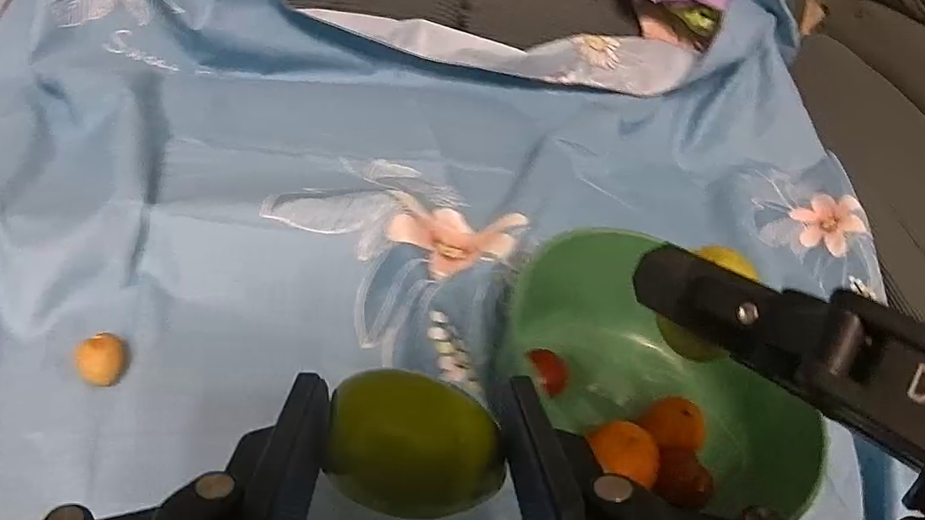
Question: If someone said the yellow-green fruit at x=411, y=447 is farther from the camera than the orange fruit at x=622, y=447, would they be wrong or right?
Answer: Wrong

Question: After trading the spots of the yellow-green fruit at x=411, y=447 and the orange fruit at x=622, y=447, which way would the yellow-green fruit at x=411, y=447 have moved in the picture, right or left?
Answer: Right

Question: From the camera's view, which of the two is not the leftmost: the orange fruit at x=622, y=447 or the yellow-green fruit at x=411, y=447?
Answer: The orange fruit

